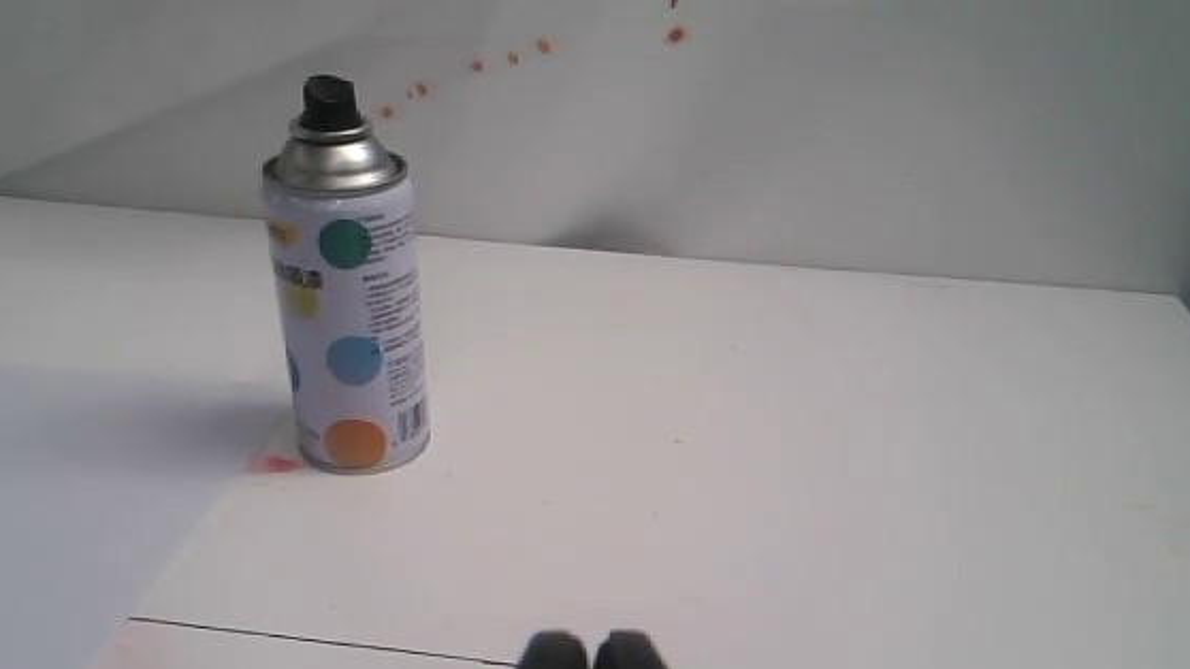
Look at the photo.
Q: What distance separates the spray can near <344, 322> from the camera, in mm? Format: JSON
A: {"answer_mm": 441}
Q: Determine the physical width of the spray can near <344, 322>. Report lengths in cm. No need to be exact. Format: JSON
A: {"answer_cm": 6}
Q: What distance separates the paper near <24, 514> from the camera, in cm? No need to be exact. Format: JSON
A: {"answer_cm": 45}
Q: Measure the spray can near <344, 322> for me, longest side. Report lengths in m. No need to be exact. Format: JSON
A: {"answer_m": 0.17}
